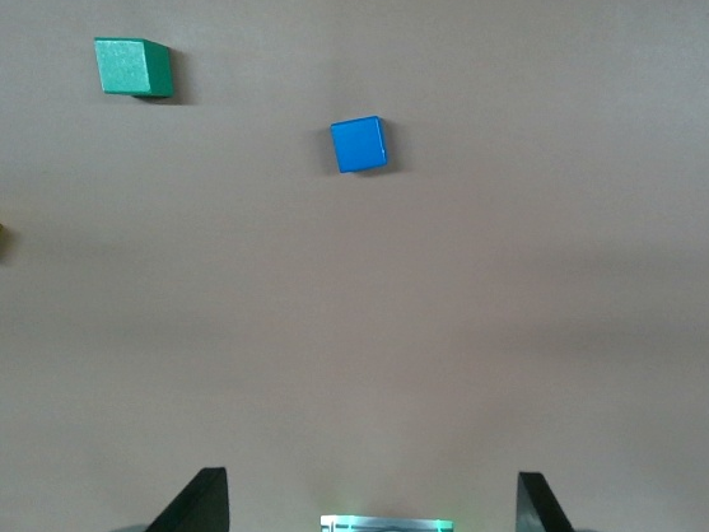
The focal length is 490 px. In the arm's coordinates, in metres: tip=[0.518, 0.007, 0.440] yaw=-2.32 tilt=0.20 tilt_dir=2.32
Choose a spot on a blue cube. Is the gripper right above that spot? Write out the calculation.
Blue cube: pixel (360, 149)
Spot straight below the gripper: (402, 238)
Gap right in the picture ≈ -0.040 m
Gap up in the picture ≈ 0.102 m
Picture right, in the arm's axes = (cos(yaw), sin(yaw)) = (cos(-2.32), sin(-2.32)) = (-0.681, -0.732)
Picture up, in the arm's axes = (-sin(yaw), cos(yaw)) = (0.732, -0.681)
Move = gap right × picture right + gap up × picture up = -0.040 × (-0.681, -0.732) + 0.102 × (0.732, -0.681) = (0.102, -0.040) m
Goal = tip + move = (0.518, 0.007) + (0.102, -0.040) = (0.620, -0.033) m
Distance to move = √(0.102² + (-0.040)²) = 0.110 m
Lined up (within 0.02 m)? 0.110 ≥ 0.02, so no
